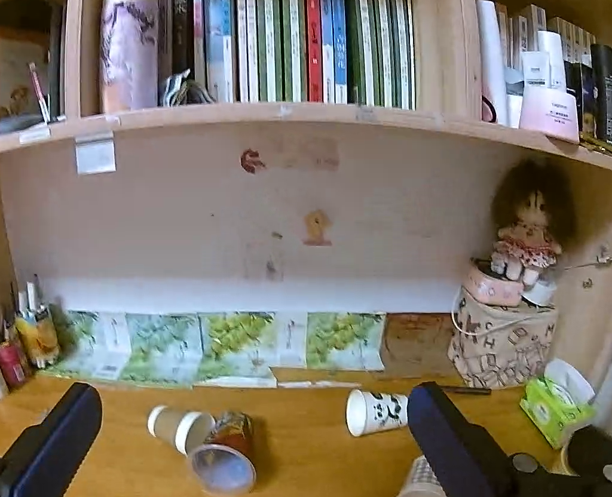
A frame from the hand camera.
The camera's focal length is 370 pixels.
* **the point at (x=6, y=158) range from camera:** 0.545 m
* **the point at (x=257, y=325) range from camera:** 0.695 m
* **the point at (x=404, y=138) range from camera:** 0.620 m
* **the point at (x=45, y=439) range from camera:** 0.062 m
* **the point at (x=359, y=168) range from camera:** 0.628 m
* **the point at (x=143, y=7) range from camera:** 0.293 m
